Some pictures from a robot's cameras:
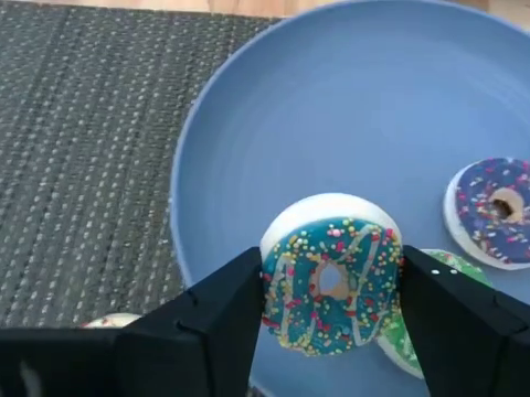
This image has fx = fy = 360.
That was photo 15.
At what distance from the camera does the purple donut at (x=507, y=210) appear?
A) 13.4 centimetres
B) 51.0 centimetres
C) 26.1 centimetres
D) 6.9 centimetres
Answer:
A) 13.4 centimetres
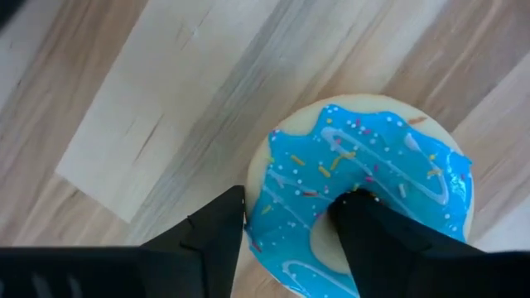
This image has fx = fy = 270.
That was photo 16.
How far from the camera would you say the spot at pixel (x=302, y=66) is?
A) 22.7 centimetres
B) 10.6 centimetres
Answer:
B) 10.6 centimetres
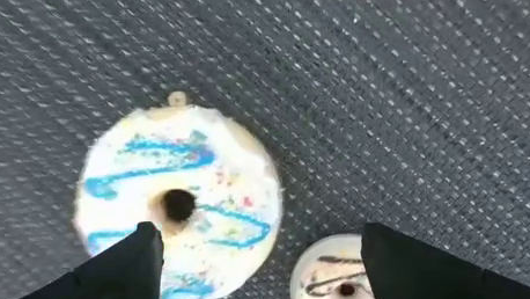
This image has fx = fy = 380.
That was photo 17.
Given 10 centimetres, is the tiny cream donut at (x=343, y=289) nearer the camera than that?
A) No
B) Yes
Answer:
A) No
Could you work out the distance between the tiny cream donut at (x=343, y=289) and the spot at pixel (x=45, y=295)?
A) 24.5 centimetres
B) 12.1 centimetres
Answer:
B) 12.1 centimetres
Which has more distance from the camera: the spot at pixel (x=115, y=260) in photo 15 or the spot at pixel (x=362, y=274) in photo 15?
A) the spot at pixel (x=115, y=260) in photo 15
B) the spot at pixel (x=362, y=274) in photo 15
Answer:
A) the spot at pixel (x=115, y=260) in photo 15
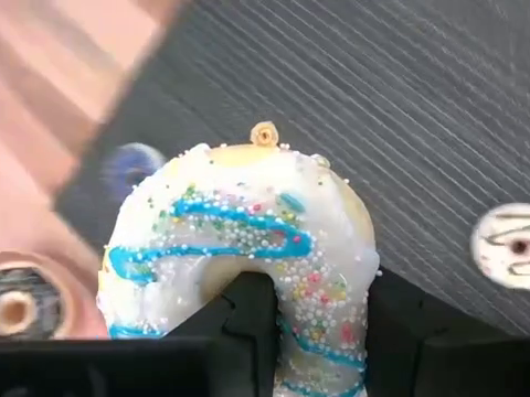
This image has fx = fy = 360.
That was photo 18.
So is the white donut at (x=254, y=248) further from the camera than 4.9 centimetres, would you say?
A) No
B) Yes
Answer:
B) Yes
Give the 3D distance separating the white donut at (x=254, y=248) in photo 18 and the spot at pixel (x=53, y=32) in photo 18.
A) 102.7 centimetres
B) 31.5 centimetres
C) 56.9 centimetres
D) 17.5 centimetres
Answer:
B) 31.5 centimetres
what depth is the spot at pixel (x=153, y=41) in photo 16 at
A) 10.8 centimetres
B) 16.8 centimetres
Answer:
A) 10.8 centimetres
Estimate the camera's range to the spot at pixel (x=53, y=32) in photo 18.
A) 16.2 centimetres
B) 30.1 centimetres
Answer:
B) 30.1 centimetres
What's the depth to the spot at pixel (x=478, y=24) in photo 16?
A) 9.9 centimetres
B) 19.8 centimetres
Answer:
A) 9.9 centimetres
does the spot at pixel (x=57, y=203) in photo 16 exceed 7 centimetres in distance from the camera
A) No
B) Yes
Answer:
B) Yes
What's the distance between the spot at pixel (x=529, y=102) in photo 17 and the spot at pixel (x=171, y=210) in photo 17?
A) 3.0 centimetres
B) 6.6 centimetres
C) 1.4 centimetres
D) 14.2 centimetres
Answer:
D) 14.2 centimetres
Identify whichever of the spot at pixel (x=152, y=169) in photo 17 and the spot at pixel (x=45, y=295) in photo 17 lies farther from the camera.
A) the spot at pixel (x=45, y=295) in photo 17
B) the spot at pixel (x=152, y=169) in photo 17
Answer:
B) the spot at pixel (x=152, y=169) in photo 17
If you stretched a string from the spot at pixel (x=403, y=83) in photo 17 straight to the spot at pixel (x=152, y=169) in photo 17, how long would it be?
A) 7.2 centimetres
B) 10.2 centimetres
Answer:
B) 10.2 centimetres
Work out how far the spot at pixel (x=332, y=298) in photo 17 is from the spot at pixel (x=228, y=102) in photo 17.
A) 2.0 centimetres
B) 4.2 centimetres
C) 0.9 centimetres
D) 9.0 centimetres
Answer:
D) 9.0 centimetres
